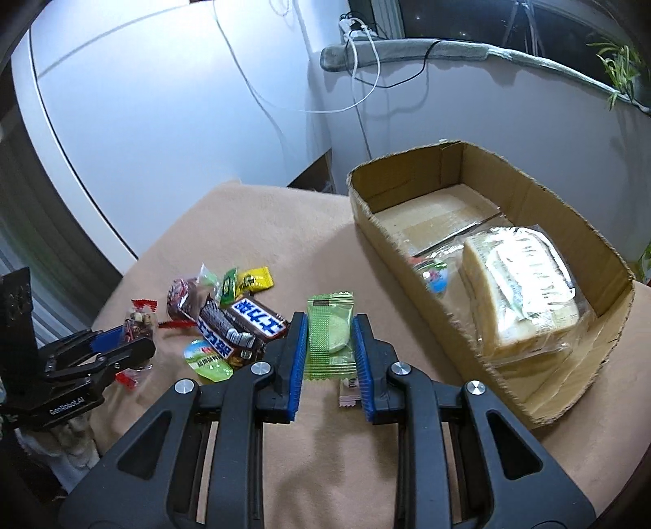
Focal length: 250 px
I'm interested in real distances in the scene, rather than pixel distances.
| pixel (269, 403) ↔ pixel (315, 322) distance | 5.9 cm |
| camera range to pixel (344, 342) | 11.4 cm |
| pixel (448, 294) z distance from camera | 19.1 cm |
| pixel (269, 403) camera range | 6.7 cm |
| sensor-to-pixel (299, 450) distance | 13.7 cm |
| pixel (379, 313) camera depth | 20.0 cm |
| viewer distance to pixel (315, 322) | 12.3 cm |
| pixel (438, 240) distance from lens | 22.7 cm |
